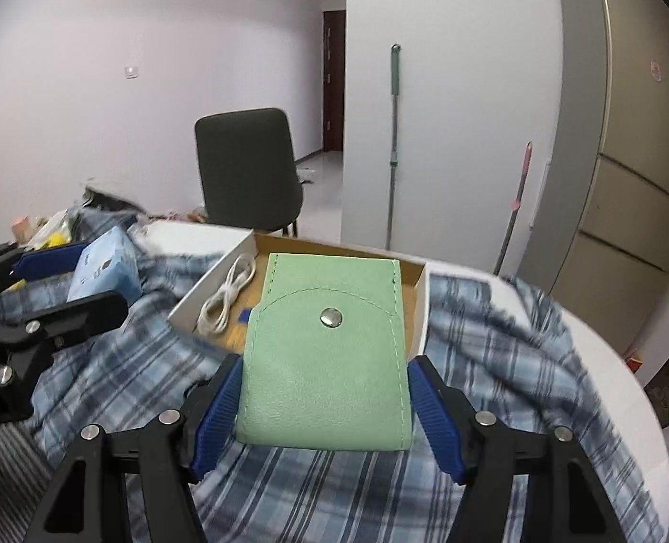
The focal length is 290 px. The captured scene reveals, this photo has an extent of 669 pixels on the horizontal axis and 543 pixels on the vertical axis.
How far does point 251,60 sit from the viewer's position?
2.107m

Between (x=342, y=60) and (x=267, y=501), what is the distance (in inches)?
165.65

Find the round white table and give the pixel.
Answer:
[612, 370]

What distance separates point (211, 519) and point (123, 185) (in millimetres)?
1910

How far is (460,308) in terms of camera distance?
33.5 centimetres

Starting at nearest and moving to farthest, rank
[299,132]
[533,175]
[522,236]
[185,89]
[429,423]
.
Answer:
[429,423] < [533,175] < [522,236] < [185,89] < [299,132]

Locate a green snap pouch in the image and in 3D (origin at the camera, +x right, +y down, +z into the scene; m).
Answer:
(325, 346), at (-0.004, 0.032, 0.122)

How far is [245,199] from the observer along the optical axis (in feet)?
3.642

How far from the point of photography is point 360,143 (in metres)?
1.275

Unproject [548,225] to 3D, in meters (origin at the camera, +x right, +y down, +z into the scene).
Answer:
(0.861, -0.195, 0.942)

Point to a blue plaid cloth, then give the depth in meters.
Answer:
[468,346], 0.280 meters

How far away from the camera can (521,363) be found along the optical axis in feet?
0.765

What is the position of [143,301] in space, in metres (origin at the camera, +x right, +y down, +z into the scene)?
(-0.230, 0.034, 0.299)

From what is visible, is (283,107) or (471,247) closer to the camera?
(471,247)

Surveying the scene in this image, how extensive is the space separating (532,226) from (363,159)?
869mm

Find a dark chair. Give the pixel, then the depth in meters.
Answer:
[249, 169], 1.024 meters

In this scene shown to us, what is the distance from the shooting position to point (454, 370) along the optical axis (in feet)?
0.889

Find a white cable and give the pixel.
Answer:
(225, 298)

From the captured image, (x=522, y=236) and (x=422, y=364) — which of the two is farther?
(x=522, y=236)

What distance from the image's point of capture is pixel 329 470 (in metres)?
0.188

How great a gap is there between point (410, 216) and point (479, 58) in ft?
2.749

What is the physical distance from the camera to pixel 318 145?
3.883m

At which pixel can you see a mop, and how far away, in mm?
(394, 153), 1224 mm
